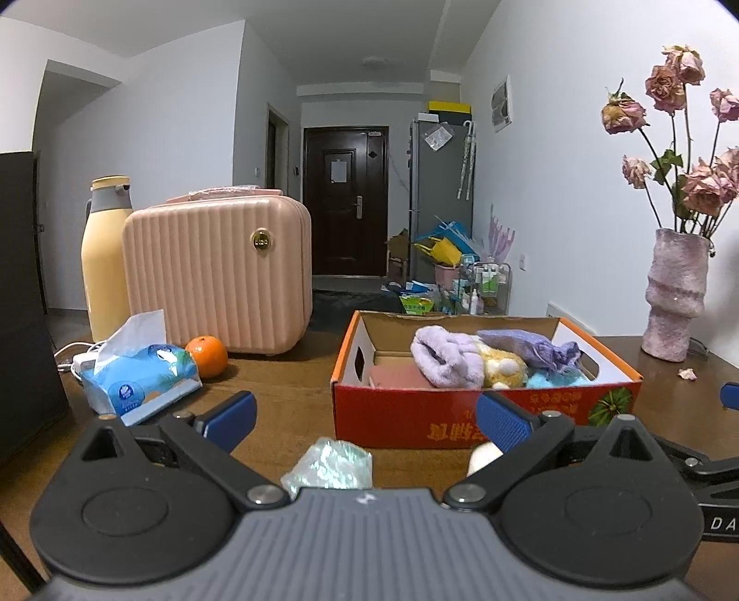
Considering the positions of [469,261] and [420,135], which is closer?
[469,261]

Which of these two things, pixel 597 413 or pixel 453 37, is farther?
pixel 453 37

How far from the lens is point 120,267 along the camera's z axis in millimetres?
494

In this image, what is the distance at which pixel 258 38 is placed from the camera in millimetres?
2420

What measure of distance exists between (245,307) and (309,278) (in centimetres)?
12.6

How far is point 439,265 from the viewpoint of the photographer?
2.774 meters

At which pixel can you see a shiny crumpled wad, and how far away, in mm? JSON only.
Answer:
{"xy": [330, 467], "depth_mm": 220}

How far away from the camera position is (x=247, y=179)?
9.216 feet

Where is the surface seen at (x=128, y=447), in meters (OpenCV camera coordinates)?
(-0.061, 0.035, 0.067)

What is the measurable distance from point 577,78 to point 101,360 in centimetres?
168.8

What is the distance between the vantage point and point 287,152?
3.846 metres

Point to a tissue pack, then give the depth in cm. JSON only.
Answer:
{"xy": [138, 383], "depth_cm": 31.4}

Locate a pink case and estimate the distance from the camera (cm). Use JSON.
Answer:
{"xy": [216, 281], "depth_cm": 46.8}

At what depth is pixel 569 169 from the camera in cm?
121.8

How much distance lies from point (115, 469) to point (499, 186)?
2503 millimetres

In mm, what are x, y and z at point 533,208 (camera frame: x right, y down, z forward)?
(881, -537, 1643)

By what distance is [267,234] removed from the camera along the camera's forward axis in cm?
44.8

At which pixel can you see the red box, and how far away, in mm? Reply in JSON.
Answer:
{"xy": [462, 415], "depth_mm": 297}

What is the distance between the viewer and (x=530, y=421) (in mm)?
100

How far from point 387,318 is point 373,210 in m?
4.402

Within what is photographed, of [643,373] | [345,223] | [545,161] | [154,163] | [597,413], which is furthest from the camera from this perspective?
[345,223]
